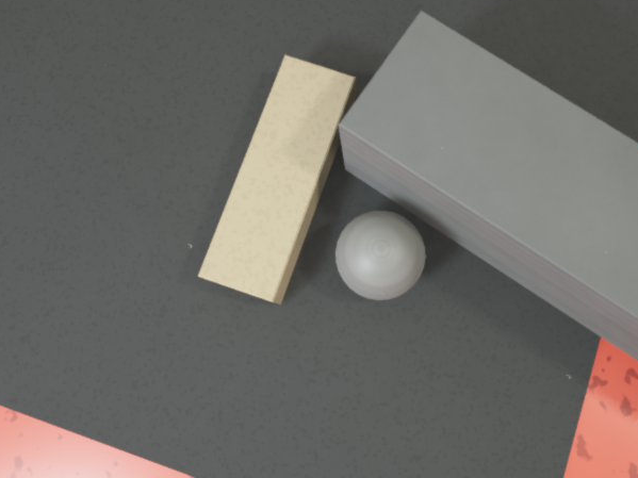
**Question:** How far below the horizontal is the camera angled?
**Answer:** 80°

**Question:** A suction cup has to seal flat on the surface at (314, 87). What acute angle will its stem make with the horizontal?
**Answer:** 90°

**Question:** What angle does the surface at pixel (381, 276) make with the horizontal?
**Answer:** 34°

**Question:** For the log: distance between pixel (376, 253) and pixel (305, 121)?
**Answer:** 3.1 inches

